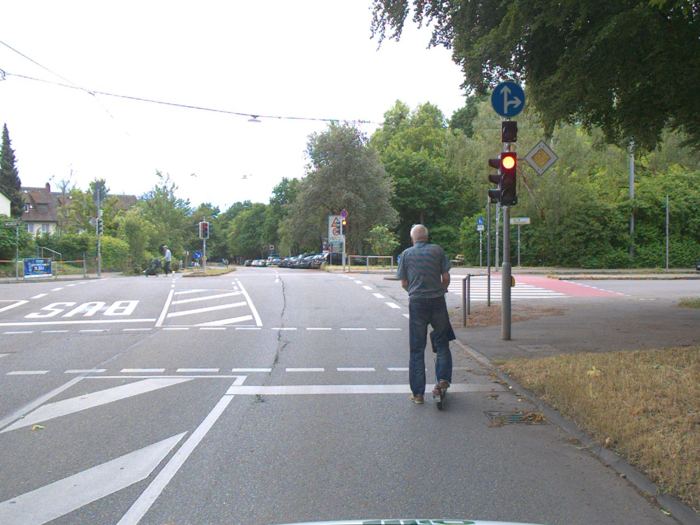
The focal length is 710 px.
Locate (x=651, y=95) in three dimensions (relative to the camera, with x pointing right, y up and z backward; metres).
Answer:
(6.78, 3.58, -15.56)

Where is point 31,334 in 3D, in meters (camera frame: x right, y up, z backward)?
(-6.06, -1.30, -13.76)

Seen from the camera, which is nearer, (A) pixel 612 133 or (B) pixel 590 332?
(B) pixel 590 332

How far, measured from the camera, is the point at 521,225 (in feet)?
142

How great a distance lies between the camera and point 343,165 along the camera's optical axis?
167ft

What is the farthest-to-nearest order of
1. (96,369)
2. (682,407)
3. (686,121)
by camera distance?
1. (686,121)
2. (96,369)
3. (682,407)

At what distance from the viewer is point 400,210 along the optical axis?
61372 mm

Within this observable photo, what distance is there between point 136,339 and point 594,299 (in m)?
14.6

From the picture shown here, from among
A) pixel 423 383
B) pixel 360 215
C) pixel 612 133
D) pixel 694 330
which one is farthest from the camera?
pixel 360 215

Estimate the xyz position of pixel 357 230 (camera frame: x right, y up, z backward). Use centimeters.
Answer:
(54, 225, -5242)

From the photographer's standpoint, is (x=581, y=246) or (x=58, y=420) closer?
(x=58, y=420)

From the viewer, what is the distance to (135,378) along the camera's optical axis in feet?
28.7

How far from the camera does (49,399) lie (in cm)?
749

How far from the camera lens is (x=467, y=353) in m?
11.0

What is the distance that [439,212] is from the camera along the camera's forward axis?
205 feet

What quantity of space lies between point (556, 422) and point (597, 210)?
37.7 metres

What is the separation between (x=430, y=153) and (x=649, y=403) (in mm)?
65425

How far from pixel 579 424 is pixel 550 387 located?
103 cm

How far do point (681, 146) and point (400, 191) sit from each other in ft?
140

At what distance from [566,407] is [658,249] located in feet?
129

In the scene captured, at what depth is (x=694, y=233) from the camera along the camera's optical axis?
141 feet

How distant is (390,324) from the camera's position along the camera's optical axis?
15.2 metres
